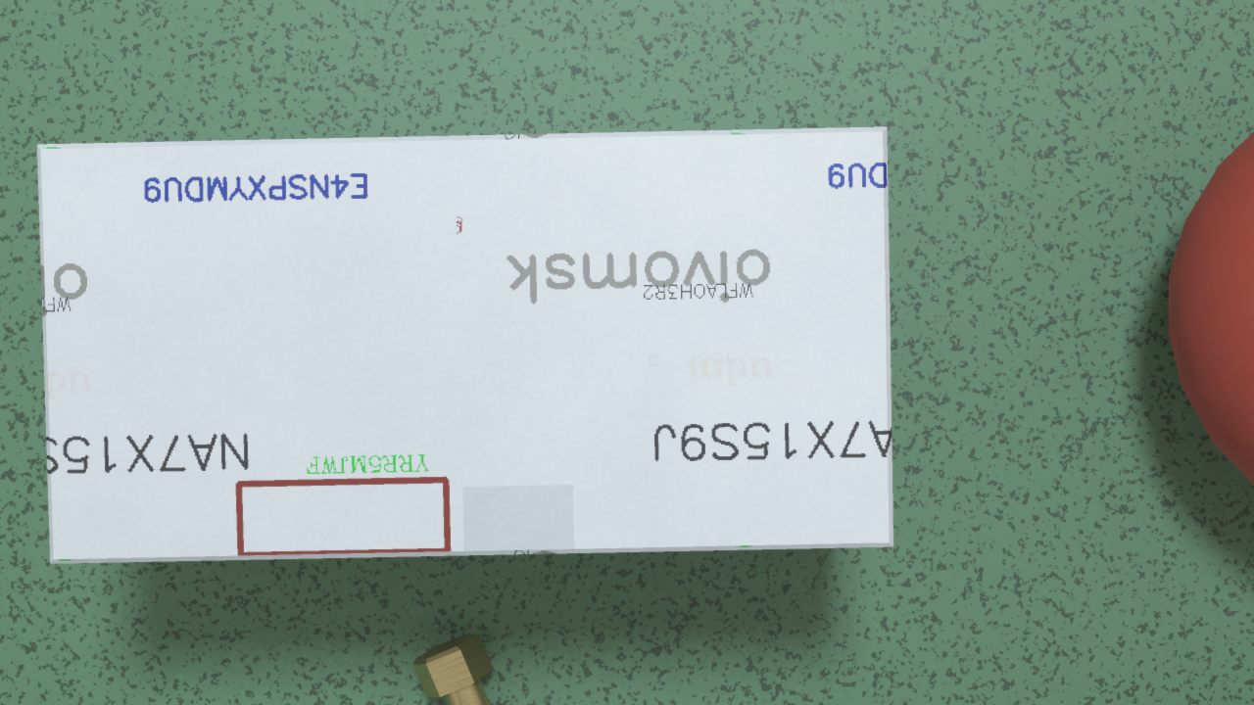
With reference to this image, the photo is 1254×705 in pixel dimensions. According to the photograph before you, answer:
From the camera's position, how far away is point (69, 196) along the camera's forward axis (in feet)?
0.934

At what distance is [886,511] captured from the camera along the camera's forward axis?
0.938ft

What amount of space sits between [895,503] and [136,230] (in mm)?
161

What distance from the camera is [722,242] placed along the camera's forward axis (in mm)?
285

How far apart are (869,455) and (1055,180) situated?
103 mm

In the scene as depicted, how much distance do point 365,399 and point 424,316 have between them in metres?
0.016

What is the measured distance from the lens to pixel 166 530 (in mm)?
286

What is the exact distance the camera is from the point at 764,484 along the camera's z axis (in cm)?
28.6

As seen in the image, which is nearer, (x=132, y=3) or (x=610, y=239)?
(x=610, y=239)

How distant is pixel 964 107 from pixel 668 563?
108 mm

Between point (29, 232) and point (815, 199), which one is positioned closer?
point (815, 199)

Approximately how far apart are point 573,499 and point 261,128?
0.396ft

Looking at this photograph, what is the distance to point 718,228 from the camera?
0.285 metres

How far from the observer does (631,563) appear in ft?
1.199

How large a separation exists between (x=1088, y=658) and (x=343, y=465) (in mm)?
165

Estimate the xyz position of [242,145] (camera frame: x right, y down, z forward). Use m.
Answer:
(-0.060, -0.032, 0.284)

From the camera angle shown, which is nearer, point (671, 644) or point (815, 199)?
point (815, 199)

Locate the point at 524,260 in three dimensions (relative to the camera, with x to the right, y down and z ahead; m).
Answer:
(-0.016, -0.014, 0.285)

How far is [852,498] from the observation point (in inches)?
11.26

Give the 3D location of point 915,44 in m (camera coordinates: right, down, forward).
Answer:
(0.057, -0.061, 0.362)

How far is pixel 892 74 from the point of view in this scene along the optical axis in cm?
36.2
